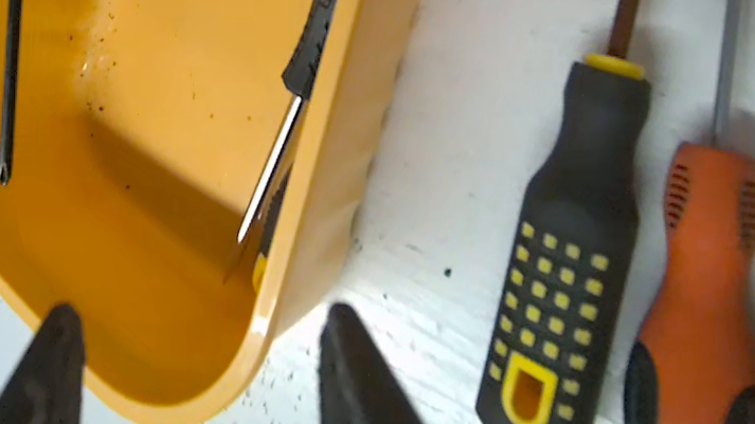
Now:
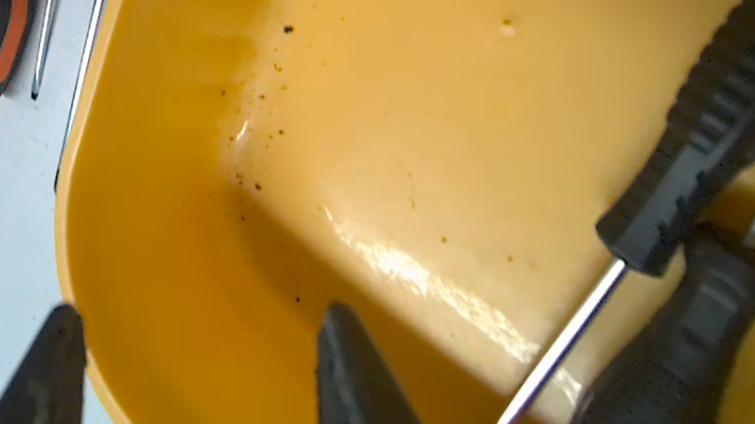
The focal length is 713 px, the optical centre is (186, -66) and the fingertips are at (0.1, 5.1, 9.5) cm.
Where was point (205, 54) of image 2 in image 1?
[58, 6]
